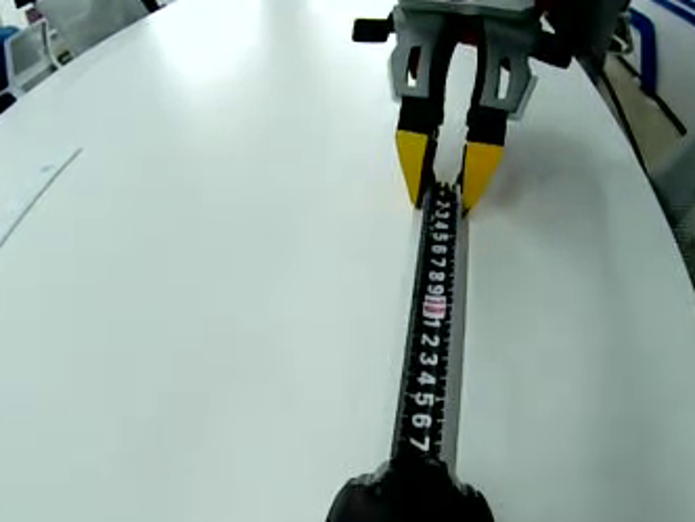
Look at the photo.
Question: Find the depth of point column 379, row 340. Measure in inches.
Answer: It's roughly 8.5 in from the lens.

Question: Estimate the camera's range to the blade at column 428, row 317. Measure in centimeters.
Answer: Maybe 21.7 cm.

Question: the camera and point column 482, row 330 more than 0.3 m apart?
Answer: no

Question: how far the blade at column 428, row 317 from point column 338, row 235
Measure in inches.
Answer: My estimate is 3.3 in.

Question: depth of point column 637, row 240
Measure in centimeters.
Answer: It's roughly 25.3 cm from the lens.

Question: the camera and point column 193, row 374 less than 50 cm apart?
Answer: yes

